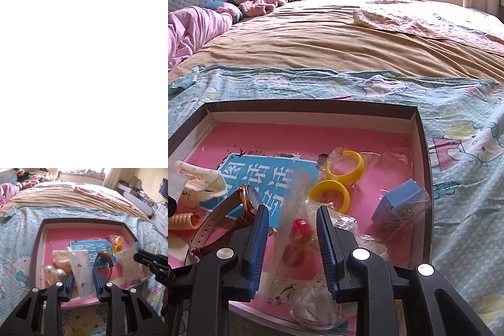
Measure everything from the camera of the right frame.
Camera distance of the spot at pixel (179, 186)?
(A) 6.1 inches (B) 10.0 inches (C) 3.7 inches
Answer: A
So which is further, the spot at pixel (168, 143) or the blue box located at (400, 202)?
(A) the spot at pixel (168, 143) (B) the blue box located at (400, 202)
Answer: A
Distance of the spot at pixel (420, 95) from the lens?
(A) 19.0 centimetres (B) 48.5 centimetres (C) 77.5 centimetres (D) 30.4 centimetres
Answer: D
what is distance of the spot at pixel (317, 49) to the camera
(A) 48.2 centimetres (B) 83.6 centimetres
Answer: A
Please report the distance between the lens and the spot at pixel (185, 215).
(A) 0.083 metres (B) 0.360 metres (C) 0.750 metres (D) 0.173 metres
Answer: D
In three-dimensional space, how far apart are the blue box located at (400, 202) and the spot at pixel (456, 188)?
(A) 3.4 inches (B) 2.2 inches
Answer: A
